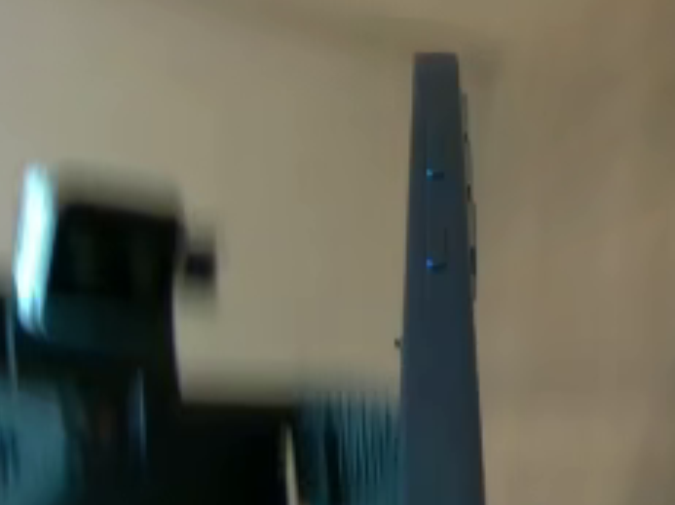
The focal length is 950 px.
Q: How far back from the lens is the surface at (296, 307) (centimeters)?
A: Roughly 94.9 cm.
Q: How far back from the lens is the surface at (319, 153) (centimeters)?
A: Roughly 98.6 cm.
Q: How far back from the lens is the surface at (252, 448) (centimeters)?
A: Roughly 30.0 cm.
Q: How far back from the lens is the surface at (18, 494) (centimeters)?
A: Roughly 21.2 cm.
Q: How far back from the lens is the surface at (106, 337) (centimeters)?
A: Roughly 29.7 cm.
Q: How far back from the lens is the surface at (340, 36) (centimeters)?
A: Roughly 101.6 cm.
